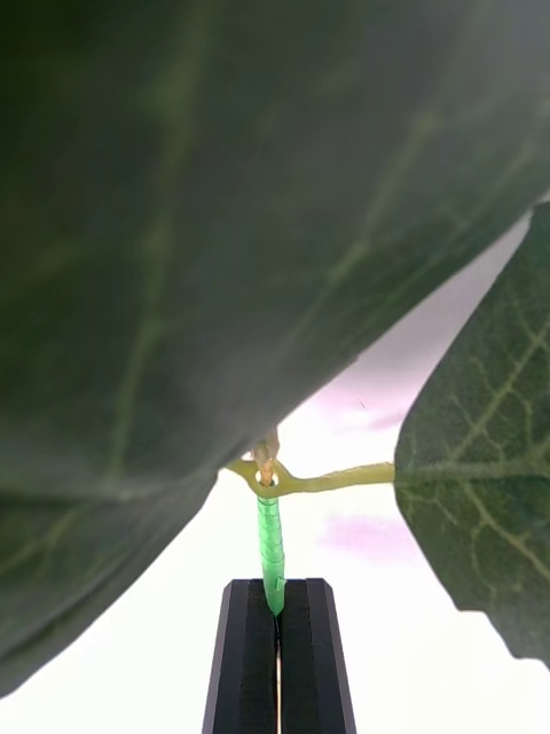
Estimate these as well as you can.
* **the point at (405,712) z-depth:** 14.8 centimetres
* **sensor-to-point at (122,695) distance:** 16.4 centimetres
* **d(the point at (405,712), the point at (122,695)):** 10.1 centimetres
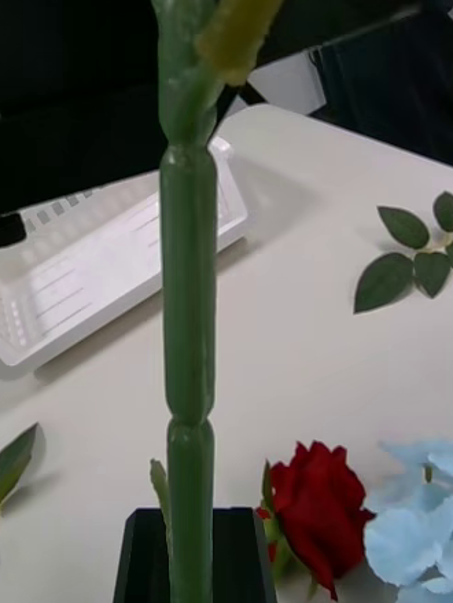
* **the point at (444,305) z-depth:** 48.7 centimetres
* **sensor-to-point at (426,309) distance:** 49.1 centimetres
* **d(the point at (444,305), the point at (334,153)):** 33.6 centimetres
